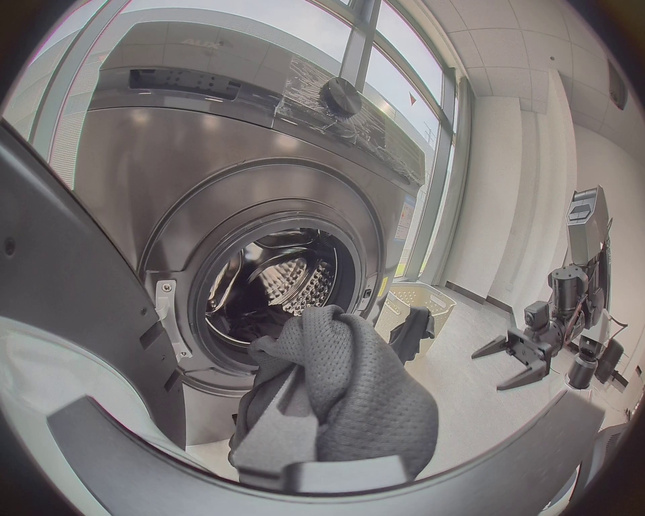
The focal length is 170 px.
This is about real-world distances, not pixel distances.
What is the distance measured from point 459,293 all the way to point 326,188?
98.66 inches

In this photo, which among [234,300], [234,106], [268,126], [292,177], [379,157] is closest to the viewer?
[234,106]

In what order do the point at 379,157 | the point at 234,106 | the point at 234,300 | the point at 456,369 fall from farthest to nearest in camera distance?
the point at 456,369
the point at 234,300
the point at 379,157
the point at 234,106

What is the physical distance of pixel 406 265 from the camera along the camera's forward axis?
1.880 metres

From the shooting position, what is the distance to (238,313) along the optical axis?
1.804 ft

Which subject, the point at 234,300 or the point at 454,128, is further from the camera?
the point at 454,128

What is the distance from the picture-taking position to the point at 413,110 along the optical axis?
1.160 m

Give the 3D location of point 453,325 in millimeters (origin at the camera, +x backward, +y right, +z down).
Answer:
(-1168, 1075, 551)

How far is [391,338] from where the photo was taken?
0.658 metres

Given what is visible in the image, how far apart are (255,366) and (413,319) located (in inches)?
22.59

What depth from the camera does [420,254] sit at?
186.4 centimetres

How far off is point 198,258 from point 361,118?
0.296 meters

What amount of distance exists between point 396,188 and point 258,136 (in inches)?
10.73

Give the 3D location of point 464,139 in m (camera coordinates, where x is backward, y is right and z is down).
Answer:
(-1.501, 1.751, -1.460)

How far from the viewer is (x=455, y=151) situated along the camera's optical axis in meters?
1.539

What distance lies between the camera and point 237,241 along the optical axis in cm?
19.4

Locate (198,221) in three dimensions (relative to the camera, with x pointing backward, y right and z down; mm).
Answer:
(-163, -134, -40)

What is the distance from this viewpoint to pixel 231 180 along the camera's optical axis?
0.547 ft

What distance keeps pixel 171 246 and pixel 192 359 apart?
181 millimetres

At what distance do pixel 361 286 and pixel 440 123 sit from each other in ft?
7.571

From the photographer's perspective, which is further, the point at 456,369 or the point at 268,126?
the point at 456,369

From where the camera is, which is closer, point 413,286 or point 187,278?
point 187,278

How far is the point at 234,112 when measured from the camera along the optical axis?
0.439 feet
